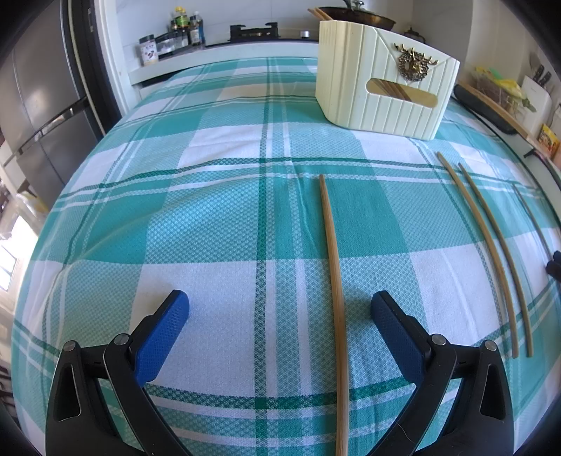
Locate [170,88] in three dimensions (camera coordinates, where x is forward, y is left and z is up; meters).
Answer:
(0.361, 0.242, 0.321)

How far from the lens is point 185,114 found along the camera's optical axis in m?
0.251

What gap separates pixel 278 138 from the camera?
0.199 meters

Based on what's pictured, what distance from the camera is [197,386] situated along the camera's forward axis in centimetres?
8.2

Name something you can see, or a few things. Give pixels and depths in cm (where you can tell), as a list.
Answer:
- brass deer emblem (414,63)
- cream ribbed holder (382,84): 16.7 cm

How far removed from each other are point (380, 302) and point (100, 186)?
0.267 meters

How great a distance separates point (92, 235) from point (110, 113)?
0.646 m

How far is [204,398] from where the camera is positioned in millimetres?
78

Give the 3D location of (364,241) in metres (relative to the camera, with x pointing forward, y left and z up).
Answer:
(0.131, -0.055, -0.006)

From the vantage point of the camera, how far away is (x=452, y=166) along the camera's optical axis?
187 millimetres

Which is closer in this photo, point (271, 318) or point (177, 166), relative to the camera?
point (271, 318)

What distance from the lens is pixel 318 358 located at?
9.2 centimetres

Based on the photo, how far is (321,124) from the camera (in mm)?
220

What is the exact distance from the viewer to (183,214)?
14.1 cm

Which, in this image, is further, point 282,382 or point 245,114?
point 245,114

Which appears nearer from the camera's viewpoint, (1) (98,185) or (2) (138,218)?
(2) (138,218)

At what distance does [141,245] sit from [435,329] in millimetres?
197

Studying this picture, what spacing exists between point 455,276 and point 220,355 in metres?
0.158
